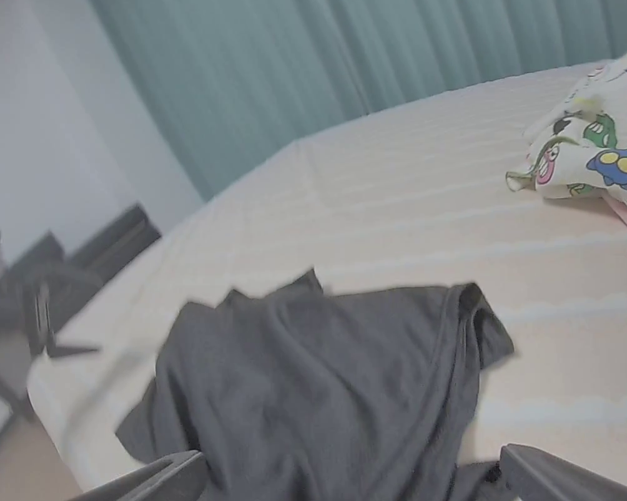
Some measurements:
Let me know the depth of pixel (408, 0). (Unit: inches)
about 49.1 in

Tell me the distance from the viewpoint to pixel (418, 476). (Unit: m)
about 0.125 m

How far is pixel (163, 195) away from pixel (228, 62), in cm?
about 112.5 cm

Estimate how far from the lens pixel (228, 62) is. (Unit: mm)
about 1854 mm

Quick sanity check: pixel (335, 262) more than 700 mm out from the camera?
no

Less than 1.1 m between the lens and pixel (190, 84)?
no

